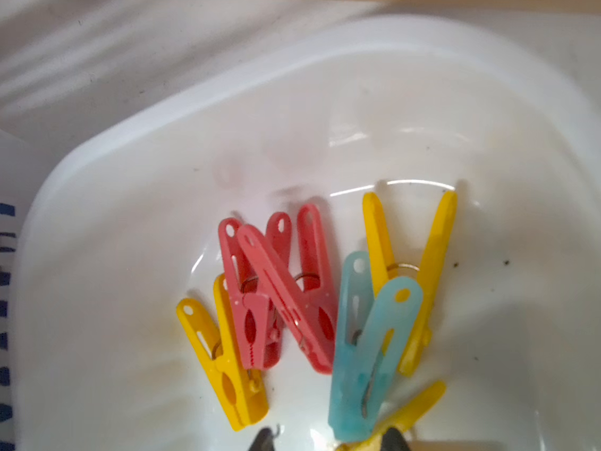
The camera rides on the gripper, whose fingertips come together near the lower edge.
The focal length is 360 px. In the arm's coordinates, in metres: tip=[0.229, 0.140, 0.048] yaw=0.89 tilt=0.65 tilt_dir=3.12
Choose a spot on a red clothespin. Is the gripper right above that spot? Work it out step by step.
Red clothespin: at (260, 328)
Spot straight below the gripper: (358, 410)
Gap right in the picture ≈ -0.036 m
Gap up in the picture ≈ 0.022 m
Picture right, in the arm's axes = (cos(yaw), sin(yaw)) = (cos(0.89), sin(0.89)) = (0.629, 0.777)
Picture up, in the arm's axes = (-sin(yaw), cos(yaw)) = (-0.777, 0.629)
Move = gap right × picture right + gap up × picture up = -0.036 × (0.629, 0.777) + 0.022 × (-0.777, 0.629) = (-0.040, -0.014) m
Goal = tip + move = (0.229, 0.140) + (-0.040, -0.014) = (0.189, 0.126) m
Distance to move = √((-0.040)² + (-0.014)²) = 0.042 m
Lined up (within 0.02 m)? 0.042 ≥ 0.02, so no
